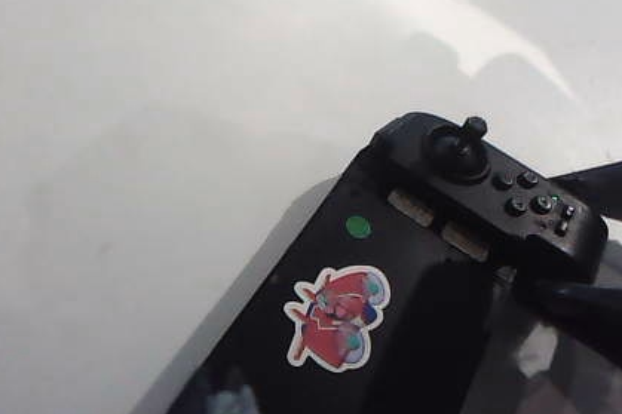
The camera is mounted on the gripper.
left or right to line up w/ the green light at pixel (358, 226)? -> Right.
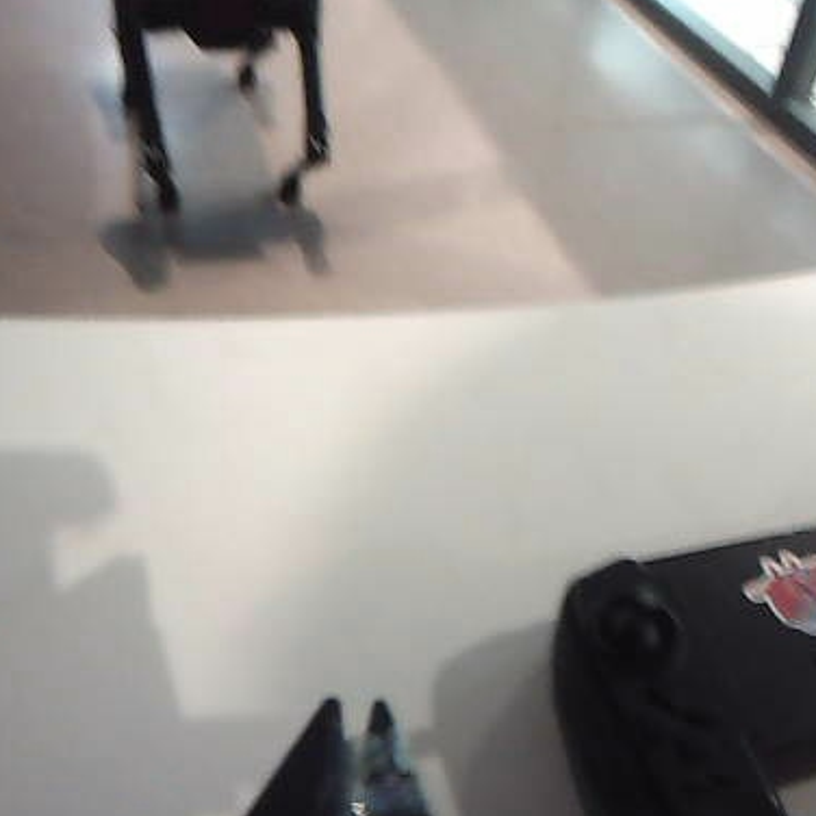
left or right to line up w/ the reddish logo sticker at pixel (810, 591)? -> Right.
